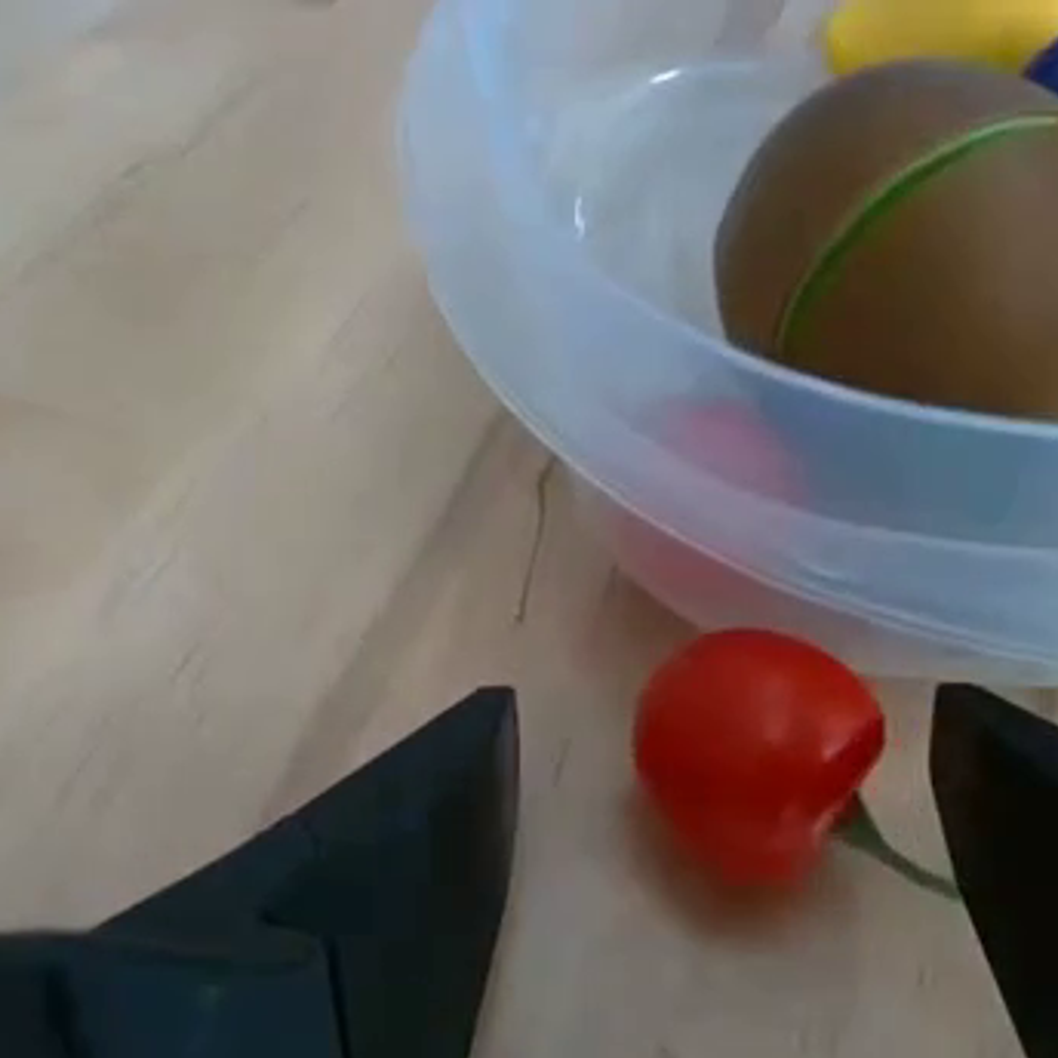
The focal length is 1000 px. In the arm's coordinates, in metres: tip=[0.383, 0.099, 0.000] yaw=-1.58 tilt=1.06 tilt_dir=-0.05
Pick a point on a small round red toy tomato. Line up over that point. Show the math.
Small round red toy tomato: at (761, 748)
Going straight down, the gripper lands at: (740, 725)
Error right in the image ≈ 0.001 m
Error up in the image ≈ -0.007 m
Image right, in the arm's axes = (cos(yaw), sin(yaw)) = (cos(-1.58), sin(-1.58)) = (-0.009, -1.000)
Image up, in the arm's axes = (-sin(yaw), cos(yaw)) = (1.000, -0.009)
Move = error right · image right + error up · image up = 0.001 · (-0.009, -1.000) + (-0.007) · (1.000, -0.009) = (-0.007, -0.001) m
New position = tip + move = (0.383, 0.099) + (-0.007, -0.001) = (0.376, 0.098) m
Length of the move = √((-0.007)² + (-0.001)²) = 0.007 m
Lined up to begin with (within 0.02 m)? 0.007 < 0.02, so yes
